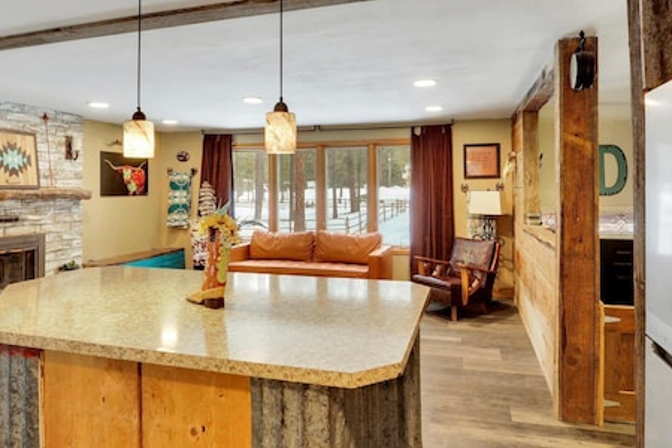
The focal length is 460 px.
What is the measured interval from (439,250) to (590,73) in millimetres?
3886

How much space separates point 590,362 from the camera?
111 inches

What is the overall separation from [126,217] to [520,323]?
540cm

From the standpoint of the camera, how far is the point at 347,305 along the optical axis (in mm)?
2053

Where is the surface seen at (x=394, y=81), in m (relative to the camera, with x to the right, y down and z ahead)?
(0.51, -1.24, 3.92)

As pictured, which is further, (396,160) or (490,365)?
(396,160)

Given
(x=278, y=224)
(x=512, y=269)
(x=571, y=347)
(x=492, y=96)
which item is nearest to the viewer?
(x=571, y=347)

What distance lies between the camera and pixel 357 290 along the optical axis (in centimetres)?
235

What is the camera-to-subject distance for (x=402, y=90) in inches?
168

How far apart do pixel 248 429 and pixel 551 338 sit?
247 cm

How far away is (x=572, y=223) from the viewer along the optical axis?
2714mm

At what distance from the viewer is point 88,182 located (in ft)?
19.7

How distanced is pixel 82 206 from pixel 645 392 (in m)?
6.09

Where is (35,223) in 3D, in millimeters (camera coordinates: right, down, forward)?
(-3335, -22, 5202)

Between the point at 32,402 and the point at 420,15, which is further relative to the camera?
the point at 420,15

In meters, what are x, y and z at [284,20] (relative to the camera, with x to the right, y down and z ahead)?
(-0.28, -1.13, 2.48)

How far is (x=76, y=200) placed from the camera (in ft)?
18.9

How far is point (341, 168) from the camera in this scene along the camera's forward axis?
6.75 meters

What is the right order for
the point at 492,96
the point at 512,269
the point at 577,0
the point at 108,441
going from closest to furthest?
the point at 108,441, the point at 577,0, the point at 492,96, the point at 512,269

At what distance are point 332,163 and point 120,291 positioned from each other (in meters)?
4.72

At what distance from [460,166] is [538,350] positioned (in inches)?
117

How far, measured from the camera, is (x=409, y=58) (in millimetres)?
3242
